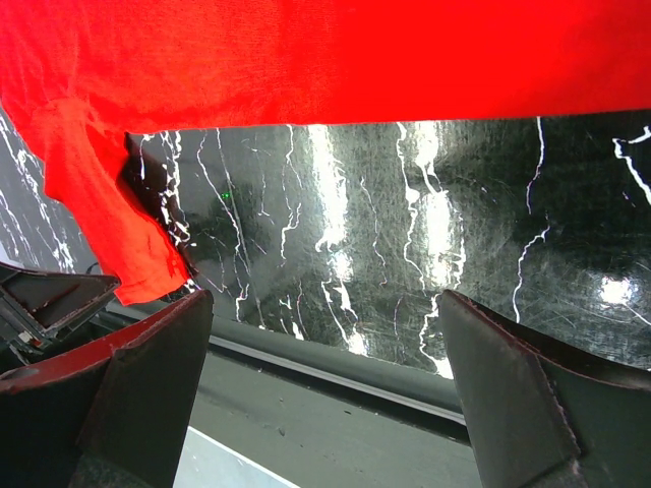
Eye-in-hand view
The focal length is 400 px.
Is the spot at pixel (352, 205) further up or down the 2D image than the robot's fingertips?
Up.
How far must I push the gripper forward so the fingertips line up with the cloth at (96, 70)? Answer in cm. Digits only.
20.6
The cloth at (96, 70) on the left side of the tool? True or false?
True.
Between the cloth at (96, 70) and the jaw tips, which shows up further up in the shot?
The cloth at (96, 70).
